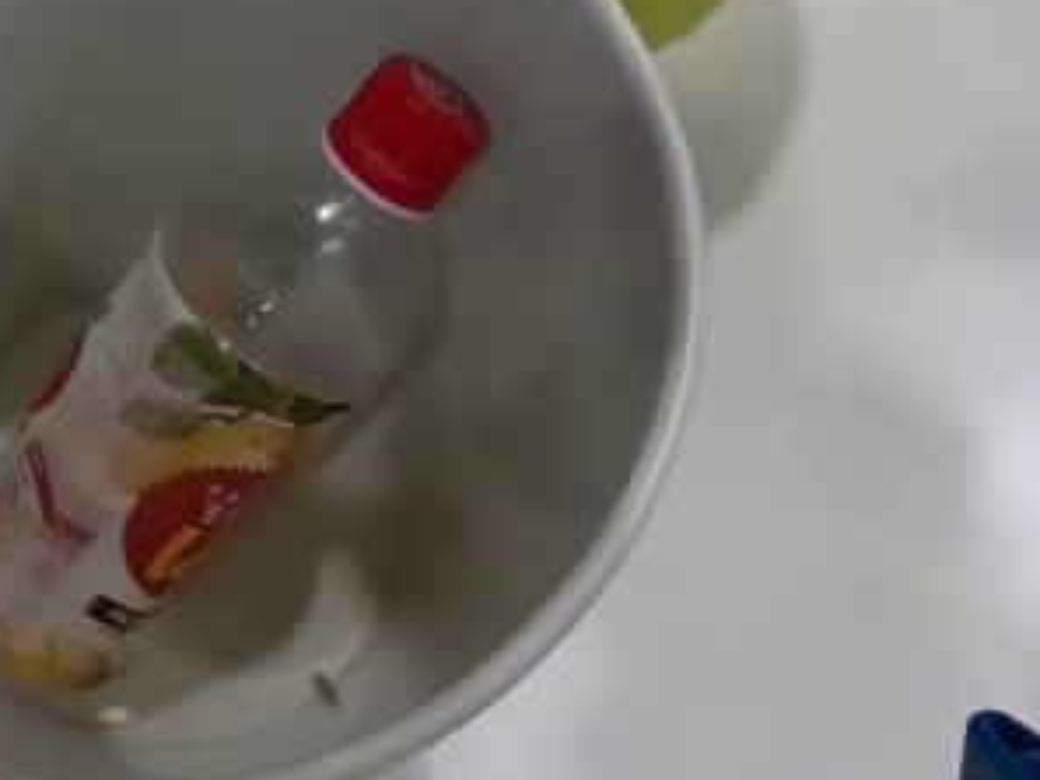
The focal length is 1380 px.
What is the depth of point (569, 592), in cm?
23.3
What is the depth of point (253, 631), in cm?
44.5
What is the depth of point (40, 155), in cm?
37.9
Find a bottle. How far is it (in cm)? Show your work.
Location: (225, 351)
Edge pixels: (120, 285), (299, 453)
Apparent span = sqrt((299 - 120)**2 + (453 - 285)**2) = 245 px
True span ~ 6.0 cm
Depth = focal length * true span / apparent span = 1380 * 6.0 / 245 = 33.8 cm
